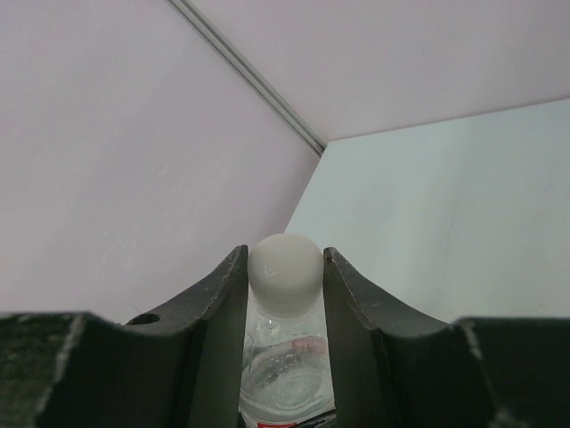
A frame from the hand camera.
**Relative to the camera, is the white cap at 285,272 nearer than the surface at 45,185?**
Yes

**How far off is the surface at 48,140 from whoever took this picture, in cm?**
Close to 63.3 cm.

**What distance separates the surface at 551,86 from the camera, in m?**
Around 0.573 m.

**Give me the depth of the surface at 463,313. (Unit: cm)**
The depth is 50.1 cm.

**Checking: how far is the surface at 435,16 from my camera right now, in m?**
Somewhere near 0.560 m.

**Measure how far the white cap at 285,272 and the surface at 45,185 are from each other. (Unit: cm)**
Estimated: 67.2 cm.

